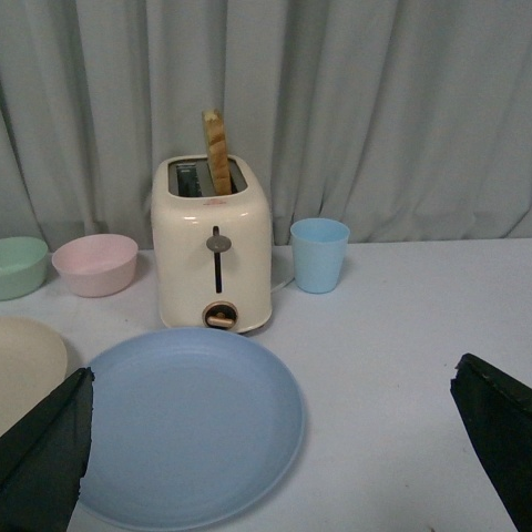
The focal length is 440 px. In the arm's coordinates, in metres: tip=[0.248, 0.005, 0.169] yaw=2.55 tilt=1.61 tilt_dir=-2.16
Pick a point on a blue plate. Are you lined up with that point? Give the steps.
Blue plate: at (198, 418)
Going straight down, the gripper lands: below the image
Gap right in the image: about -0.036 m
Gap up in the image: about 0.222 m
Image right, in the arm's axes = (cos(yaw), sin(yaw)) = (cos(2.55), sin(2.55)) = (-0.830, 0.558)
Image up, in the arm's axes = (-sin(yaw), cos(yaw)) = (-0.558, -0.830)
Move = gap right * image right + gap up * image up = -0.036 * (-0.830, 0.558) + 0.222 * (-0.558, -0.830) = (-0.094, -0.204) m
Goal = tip + move = (0.248, 0.005) + (-0.094, -0.204) = (0.154, -0.199) m
Length of the move = sqrt((-0.094)^2 + (-0.204)^2) = 0.225 m
Lined up (within 0.02 m)? 0.225 >= 0.02, so no
